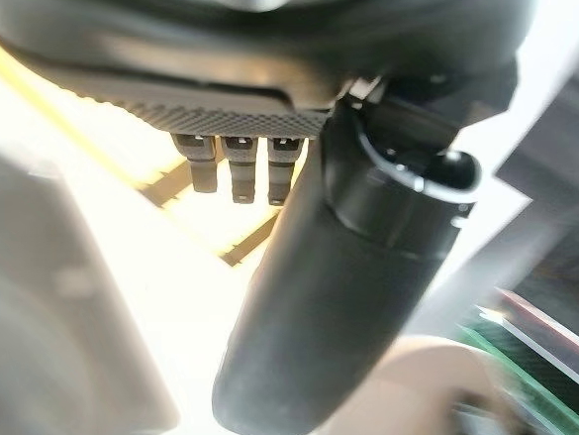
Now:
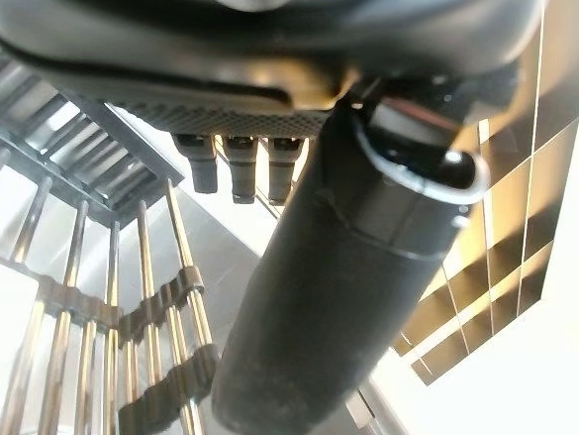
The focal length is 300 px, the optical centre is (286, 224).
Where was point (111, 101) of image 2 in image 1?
on the gripper
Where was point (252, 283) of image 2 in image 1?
on the gripper
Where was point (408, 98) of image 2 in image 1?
on the gripper
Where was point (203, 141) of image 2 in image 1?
on the gripper
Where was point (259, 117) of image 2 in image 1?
on the gripper
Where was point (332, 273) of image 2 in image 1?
on the gripper
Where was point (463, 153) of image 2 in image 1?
on the gripper
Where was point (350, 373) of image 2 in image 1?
on the gripper
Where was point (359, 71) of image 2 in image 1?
on the gripper
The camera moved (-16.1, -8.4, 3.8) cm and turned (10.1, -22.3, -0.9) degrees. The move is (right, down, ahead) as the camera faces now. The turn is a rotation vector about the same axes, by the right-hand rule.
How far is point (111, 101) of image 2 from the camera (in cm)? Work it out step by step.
Match in image 1: it moves with the camera, so can't triangulate
Depth by eye ≈ 5.8 cm
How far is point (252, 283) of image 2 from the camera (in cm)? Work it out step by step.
Match in image 1: it moves with the camera, so can't triangulate
Depth by eye ≈ 7.8 cm
